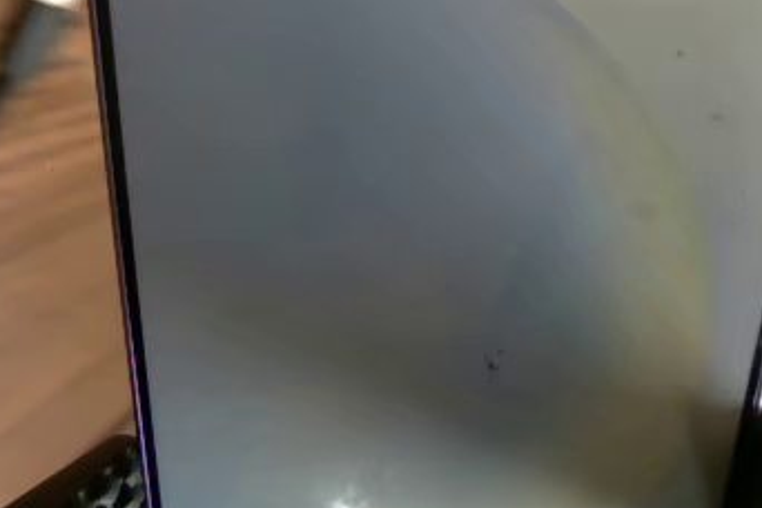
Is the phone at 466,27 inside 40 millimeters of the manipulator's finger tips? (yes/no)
No

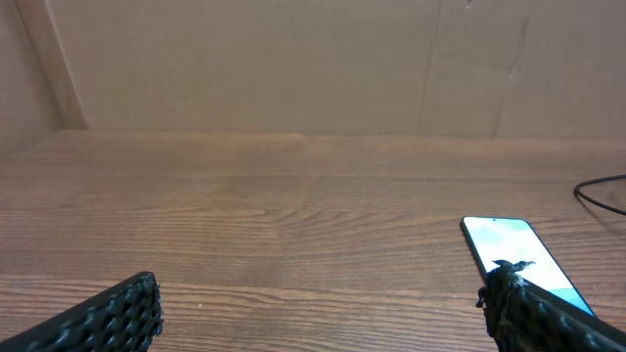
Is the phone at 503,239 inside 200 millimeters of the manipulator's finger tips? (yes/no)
No

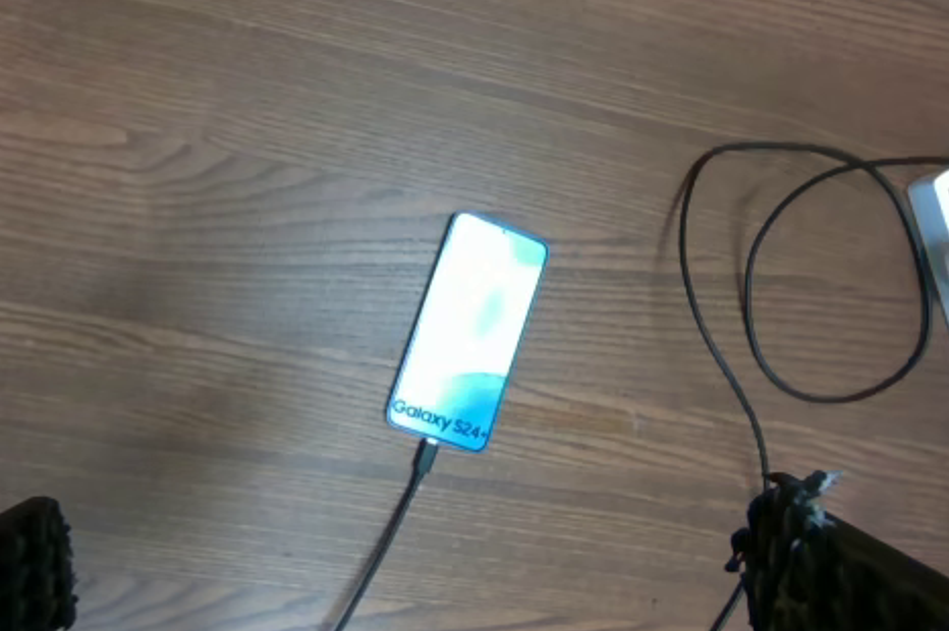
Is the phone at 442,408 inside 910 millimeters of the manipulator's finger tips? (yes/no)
Yes

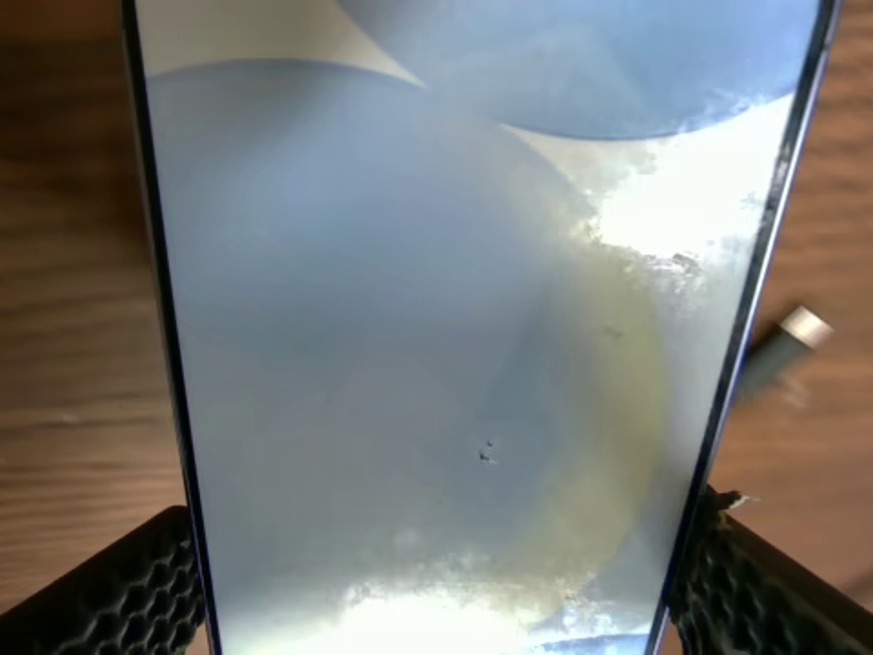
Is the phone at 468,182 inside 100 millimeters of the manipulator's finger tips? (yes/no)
Yes

